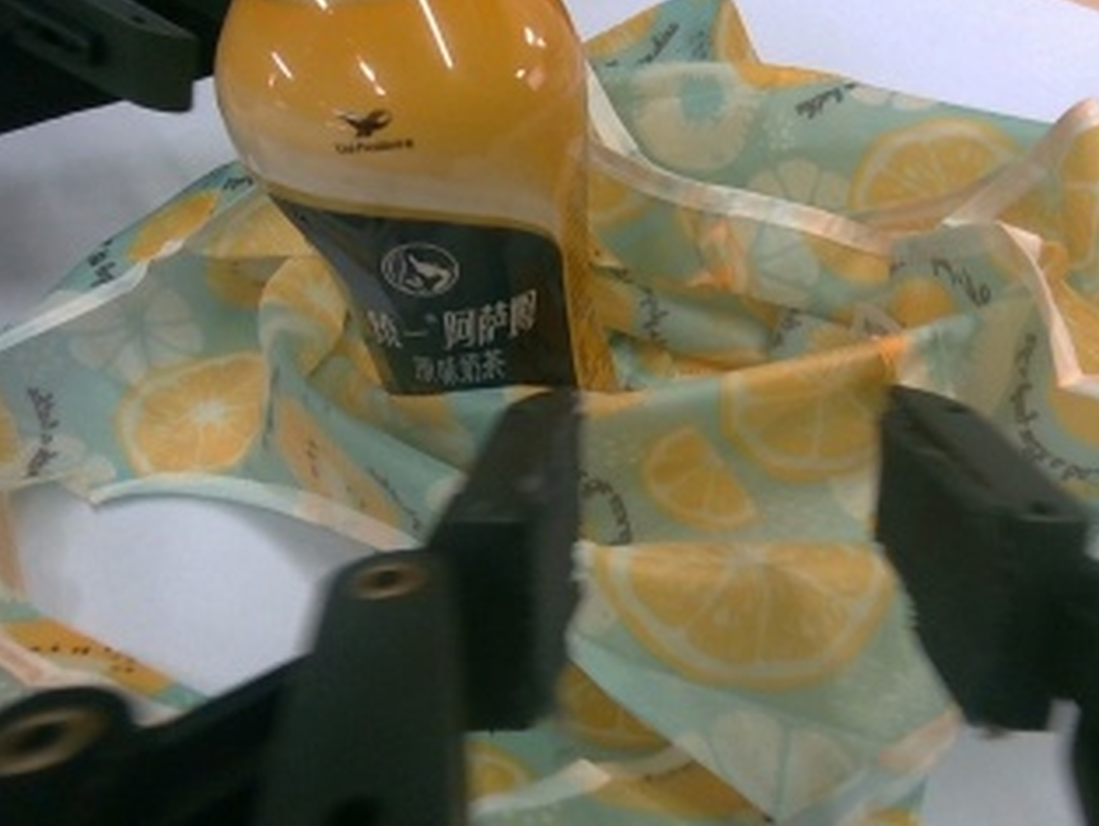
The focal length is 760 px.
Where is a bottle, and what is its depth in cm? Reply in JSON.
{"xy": [404, 89], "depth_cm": 10.8}
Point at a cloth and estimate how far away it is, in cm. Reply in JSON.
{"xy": [866, 239], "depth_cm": 21.4}
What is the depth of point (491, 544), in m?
0.071
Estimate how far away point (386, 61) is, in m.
0.108
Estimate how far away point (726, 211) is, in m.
0.216
